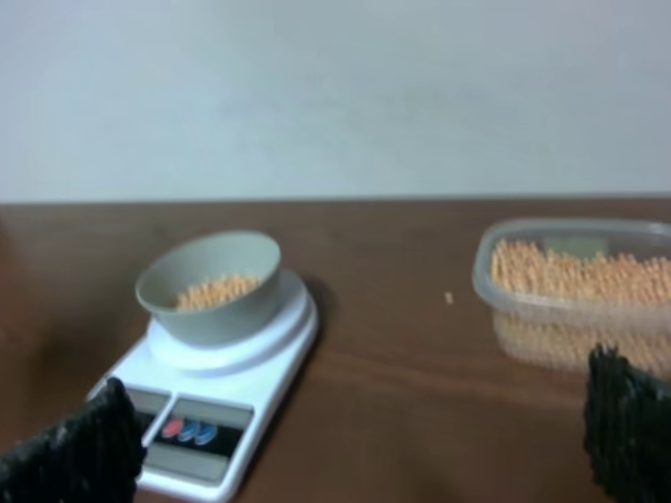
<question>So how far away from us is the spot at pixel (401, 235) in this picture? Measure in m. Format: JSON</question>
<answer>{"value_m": 0.545}</answer>
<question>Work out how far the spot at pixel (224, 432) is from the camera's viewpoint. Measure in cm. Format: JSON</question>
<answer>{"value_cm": 30.7}</answer>
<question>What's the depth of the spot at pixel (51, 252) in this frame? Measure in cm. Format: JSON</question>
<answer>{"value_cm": 67.3}</answer>
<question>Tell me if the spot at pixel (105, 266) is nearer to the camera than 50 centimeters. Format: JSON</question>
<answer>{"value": false}</answer>
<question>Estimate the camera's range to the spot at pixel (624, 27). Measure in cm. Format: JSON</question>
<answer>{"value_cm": 46.2}</answer>
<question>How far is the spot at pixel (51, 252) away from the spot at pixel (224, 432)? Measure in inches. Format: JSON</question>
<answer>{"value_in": 20.3}</answer>
